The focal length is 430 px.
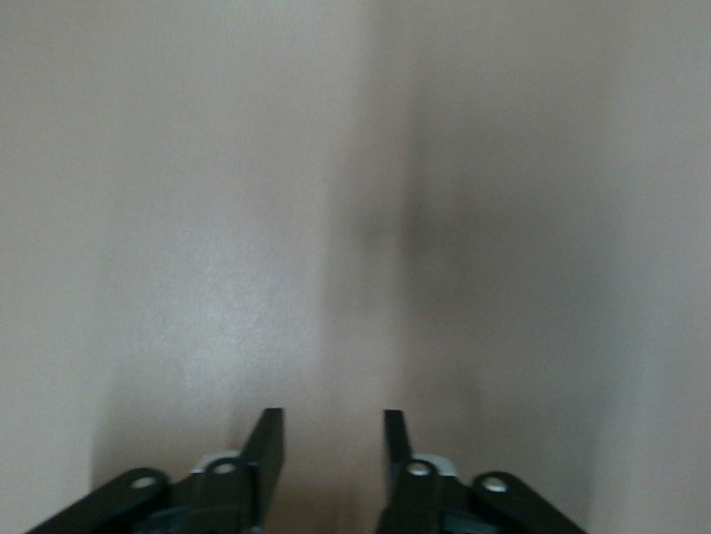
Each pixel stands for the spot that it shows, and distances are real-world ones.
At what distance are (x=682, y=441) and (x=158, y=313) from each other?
1.284 feet

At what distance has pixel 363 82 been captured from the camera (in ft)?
0.947

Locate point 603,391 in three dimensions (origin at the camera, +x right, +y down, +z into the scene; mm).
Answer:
(179, 87, 312)

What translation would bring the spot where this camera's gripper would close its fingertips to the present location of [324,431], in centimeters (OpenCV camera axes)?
(-1.4, 5.0, 13.9)

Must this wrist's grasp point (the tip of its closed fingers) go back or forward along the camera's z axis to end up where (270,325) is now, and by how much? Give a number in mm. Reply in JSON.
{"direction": "forward", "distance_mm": 132}

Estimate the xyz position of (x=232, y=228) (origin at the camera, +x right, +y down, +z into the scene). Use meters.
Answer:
(-0.085, -0.029, 0.291)

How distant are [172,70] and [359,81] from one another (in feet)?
0.405

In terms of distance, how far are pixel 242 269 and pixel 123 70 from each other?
0.151 metres

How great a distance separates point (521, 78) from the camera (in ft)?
0.962

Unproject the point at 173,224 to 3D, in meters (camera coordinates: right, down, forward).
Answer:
(-0.125, -0.032, 0.289)

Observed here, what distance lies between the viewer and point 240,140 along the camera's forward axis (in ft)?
0.942

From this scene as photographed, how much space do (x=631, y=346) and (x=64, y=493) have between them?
1.358 feet

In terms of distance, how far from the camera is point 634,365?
0.312m

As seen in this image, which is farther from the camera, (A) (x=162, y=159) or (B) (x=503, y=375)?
(B) (x=503, y=375)

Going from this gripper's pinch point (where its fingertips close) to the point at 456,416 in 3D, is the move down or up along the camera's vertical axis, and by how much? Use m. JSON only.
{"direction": "down", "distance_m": 0.041}

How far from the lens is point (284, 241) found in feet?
0.962

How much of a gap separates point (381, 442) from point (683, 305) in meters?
0.241

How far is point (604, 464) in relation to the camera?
31.6 centimetres

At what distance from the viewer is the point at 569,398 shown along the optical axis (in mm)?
311

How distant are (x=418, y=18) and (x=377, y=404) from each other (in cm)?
26.5

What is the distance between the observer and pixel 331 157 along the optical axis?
0.291 m

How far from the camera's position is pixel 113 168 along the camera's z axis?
0.284 m

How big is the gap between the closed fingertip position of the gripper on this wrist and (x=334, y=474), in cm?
16.3

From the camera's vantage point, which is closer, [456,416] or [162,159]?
[162,159]
